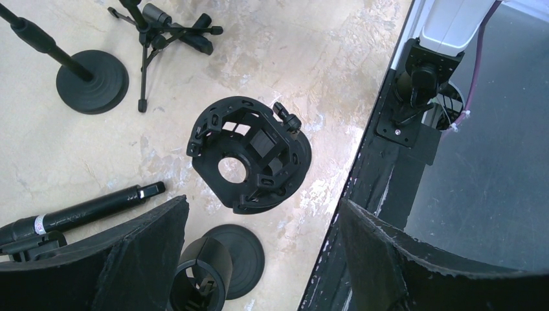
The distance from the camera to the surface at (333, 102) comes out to 0.49 metres.
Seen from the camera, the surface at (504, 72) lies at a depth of 0.52 metres.
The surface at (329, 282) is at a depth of 0.43 metres.
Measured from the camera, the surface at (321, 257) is 0.44 metres away.
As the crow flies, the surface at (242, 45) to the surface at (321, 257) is 0.39 metres.
